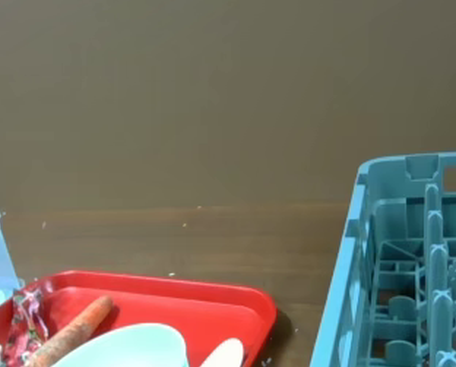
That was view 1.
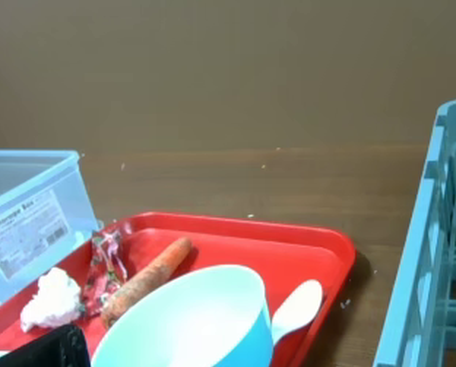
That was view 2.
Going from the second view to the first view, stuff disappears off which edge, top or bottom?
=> bottom
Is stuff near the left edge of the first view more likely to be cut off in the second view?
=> no
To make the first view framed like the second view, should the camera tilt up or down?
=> down
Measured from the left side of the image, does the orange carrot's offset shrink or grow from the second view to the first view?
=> shrink
